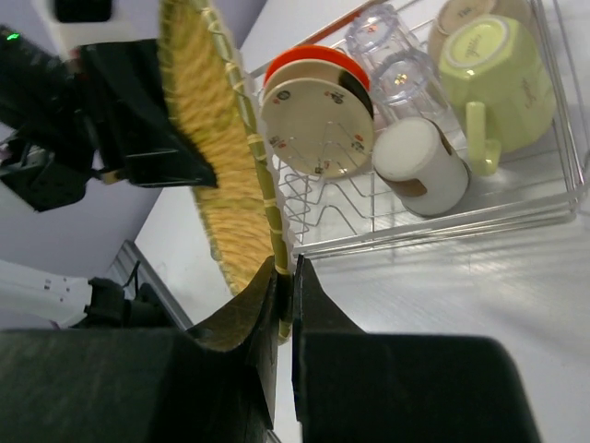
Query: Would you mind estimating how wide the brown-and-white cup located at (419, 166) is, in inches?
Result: 2.6 inches.
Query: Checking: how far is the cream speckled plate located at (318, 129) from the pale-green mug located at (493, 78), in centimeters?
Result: 23.3 centimeters.
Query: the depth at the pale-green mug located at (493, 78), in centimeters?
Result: 28.6 centimeters.
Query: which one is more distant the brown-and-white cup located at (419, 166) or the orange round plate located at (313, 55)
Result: The orange round plate.
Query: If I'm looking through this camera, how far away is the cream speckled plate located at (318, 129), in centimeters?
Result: 47.9 centimeters.
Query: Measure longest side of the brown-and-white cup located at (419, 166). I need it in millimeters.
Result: 105 millimeters.
